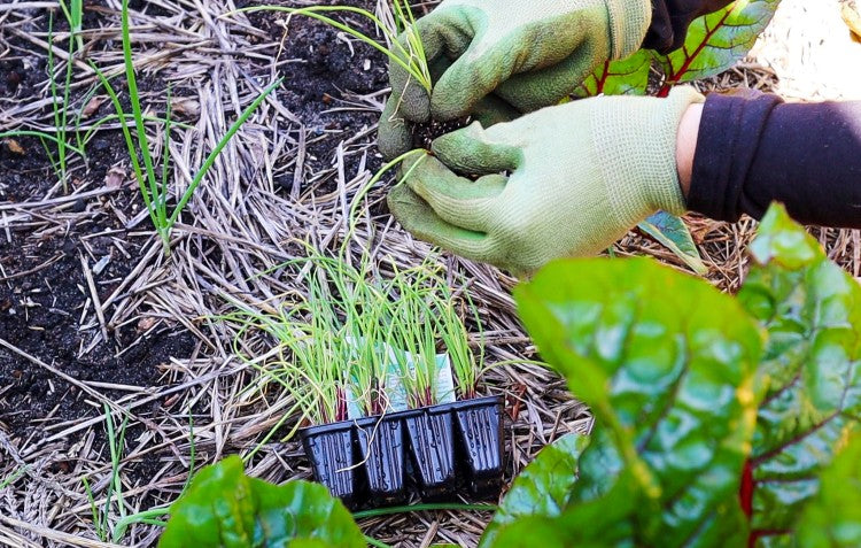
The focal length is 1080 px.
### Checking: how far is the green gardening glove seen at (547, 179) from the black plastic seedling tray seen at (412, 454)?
About 20.7 cm apart.

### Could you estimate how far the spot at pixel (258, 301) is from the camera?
The spot at pixel (258, 301) sits about 77.3 cm away.

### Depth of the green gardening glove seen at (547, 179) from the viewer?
Somewhere near 65.5 cm.

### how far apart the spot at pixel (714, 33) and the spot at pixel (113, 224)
They're about 46.5 cm apart.

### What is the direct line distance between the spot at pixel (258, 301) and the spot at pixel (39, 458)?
Somewhere around 18.3 cm.

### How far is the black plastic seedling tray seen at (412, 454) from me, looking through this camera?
Estimated at 72.0 cm.

